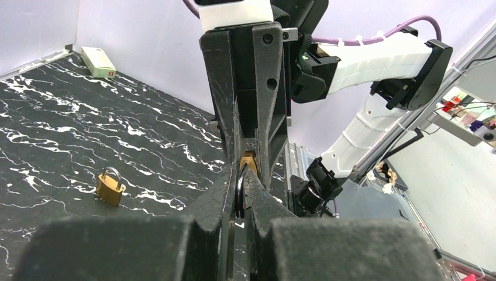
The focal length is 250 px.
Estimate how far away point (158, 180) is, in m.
0.525
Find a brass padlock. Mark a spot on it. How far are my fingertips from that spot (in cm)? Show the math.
Where the fingertips would meet: at (239, 173), depth ≈ 14.9 cm
Brass padlock: at (110, 188), depth ≈ 41.8 cm
Ahead = object depth - fingertip depth = 41.8 - 14.9 = 26.9 cm
Right of the fingertips ≈ -21.8 cm
Down from the fingertips ≈ 5.9 cm
Straight-line distance = √(ahead² + right² + down²) = √(26.9² + (-21.8)² + 5.9²) = 35.1 cm
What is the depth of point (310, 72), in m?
0.305
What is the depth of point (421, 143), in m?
2.853
